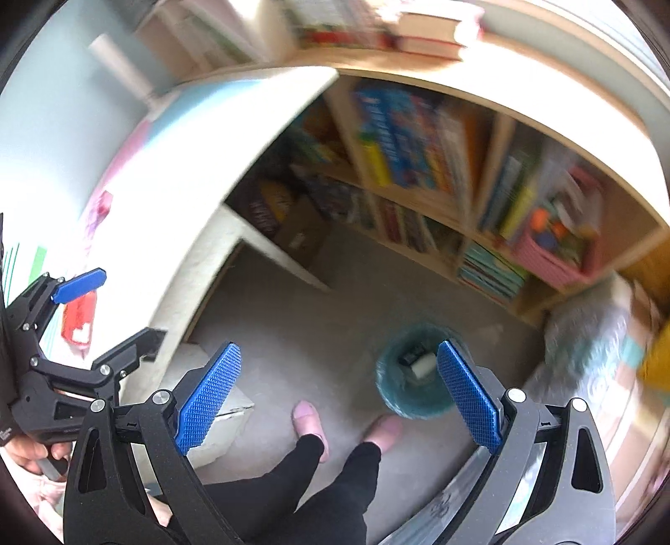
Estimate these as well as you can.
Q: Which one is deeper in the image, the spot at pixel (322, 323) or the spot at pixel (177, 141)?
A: The spot at pixel (322, 323), by depth.
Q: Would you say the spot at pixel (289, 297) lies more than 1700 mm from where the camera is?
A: No
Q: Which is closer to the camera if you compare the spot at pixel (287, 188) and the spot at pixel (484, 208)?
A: Closer: the spot at pixel (484, 208)
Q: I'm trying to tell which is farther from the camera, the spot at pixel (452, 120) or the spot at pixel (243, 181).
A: The spot at pixel (243, 181).
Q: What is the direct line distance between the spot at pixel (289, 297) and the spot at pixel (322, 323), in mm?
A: About 176 mm apart.
